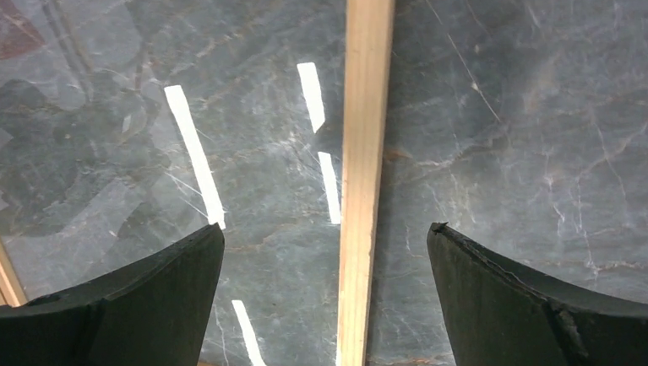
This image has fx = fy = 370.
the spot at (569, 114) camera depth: 16.3 cm
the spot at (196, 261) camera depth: 11.8 cm
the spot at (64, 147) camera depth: 24.7 cm
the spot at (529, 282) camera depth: 8.5 cm
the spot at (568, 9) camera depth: 14.8 cm
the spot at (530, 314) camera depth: 7.4 cm
